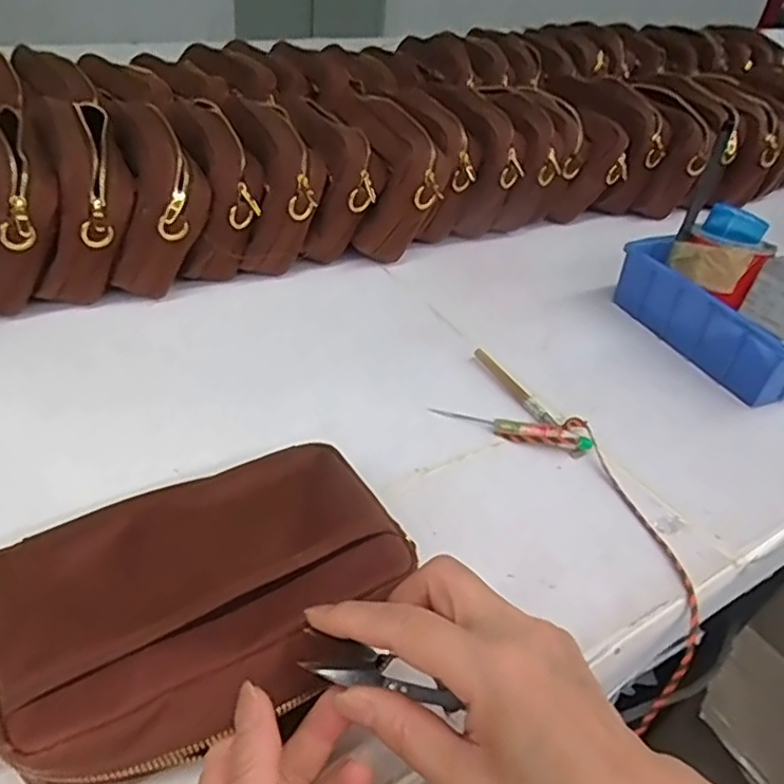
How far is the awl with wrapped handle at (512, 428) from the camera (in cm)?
48.4
